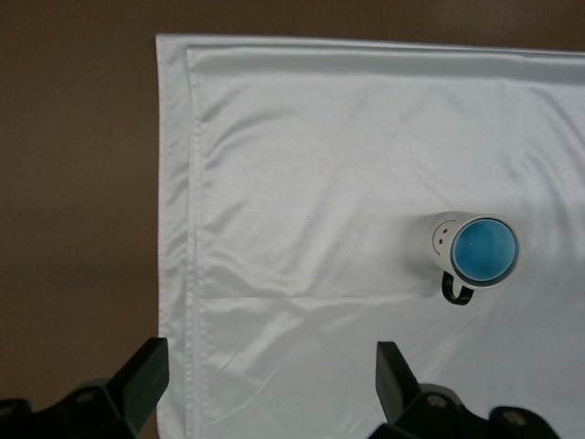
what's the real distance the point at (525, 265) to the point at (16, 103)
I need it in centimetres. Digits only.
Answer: 76.7
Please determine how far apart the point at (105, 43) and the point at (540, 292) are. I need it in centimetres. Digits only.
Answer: 72.1
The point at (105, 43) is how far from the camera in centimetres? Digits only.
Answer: 48.3
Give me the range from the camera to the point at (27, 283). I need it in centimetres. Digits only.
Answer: 52.3
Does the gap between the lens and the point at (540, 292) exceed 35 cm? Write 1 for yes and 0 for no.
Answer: 1
